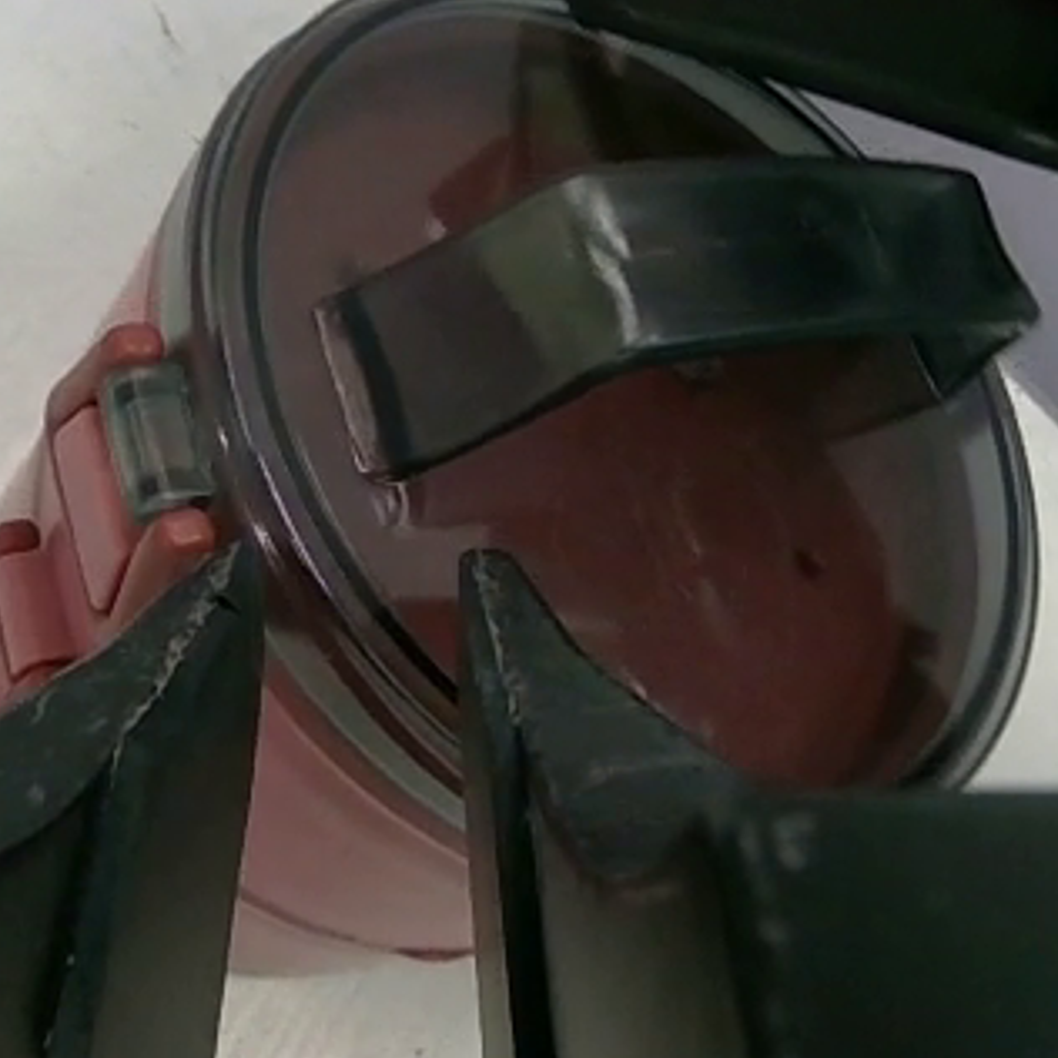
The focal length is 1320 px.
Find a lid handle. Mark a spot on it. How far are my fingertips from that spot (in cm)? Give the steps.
Where the fingertips would meet: pixel (356, 579), depth: about 14.9 cm
Lid handle: pixel (634, 266), depth: about 15.1 cm
Ahead = object depth - fingertip depth = 15.1 - 14.9 = 0.2 cm
Right of the fingertips: about 3.2 cm
Down from the fingertips: about -3.6 cm
Total distance = sqrt(ahead^2 + right^2 + down^2) = sqrt(0.2^2 + 3.2^2 + (-3.6)^2) = 4.8 cm
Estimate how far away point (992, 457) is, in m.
0.215
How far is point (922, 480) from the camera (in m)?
0.213
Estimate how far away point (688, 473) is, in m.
0.194
